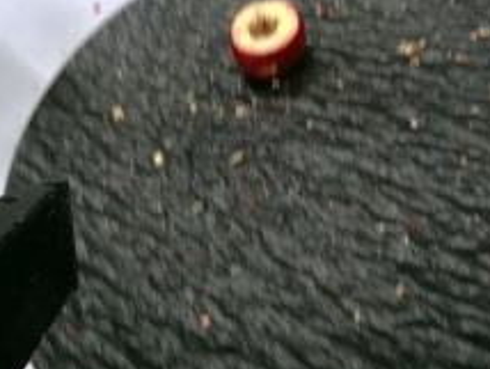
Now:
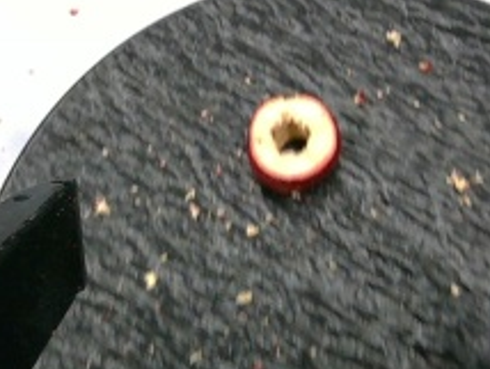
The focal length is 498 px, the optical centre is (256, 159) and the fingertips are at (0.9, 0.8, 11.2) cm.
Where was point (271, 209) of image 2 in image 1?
[255, 95]
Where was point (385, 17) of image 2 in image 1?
out of view
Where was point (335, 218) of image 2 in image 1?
[308, 94]
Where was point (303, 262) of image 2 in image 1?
[284, 129]
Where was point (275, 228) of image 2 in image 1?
[259, 109]
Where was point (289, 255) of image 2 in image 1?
[272, 126]
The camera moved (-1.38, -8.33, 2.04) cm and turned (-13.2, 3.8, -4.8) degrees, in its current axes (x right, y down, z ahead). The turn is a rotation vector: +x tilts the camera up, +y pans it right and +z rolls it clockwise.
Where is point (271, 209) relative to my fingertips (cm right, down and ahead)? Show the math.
Same point in image 1: (255, 95)
Lens distortion: small
Without the rotation = (255, 95) rotated by (13.2, -3.8, 4.8) degrees = (231, -29)
Shift in y = -29 - 209 = -238 px
Pixels from centre = -29 - 159 = -188 px
Depth = (focal length * move down - pixels from centre * move ahead) / shift = (498 * (-8.33) - (-188) * 2.04) / (-238) = (-4148.34 - (-383.52)) / (-238) = -3764.82 / (-238) = 15.8 cm
Right of the camera = (x - centre x) * depth / focal length = (271 - 256) * 15.8 / 498 = 0.5 cm
Down from the camera = (y - centre y) * depth / focal length = (209 - 159) * 15.8 / 498 = 1.6 cm
From the fingertips = (right, down, depth) - fingertips = (0.5, 1.6, 15.8) - (0.9, 0.8, 11.2) = (-0.4, 0.8, 4.6) cm
Between the fingers? no
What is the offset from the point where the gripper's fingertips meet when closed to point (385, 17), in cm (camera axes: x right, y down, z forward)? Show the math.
Same point in image 1: out of view, so can't triangulate
Estimated depth ≈ 16.6 cm
Right of the camera = (x - centre x) * depth / focal length = (385 - 256) * 16.6 / 498 = 4.3 cm
Down from the camera = (y - centre y) * depth / focal length = (17 - 159) * 16.6 / 498 = -4.7 cm
From the fingertips = (right, down, depth) - fingertips = (4.3, -4.7, 16.6) - (0.9, 0.8, 11.2) = (3.4, -5.5, 5.4) cm
Between the fingers? no
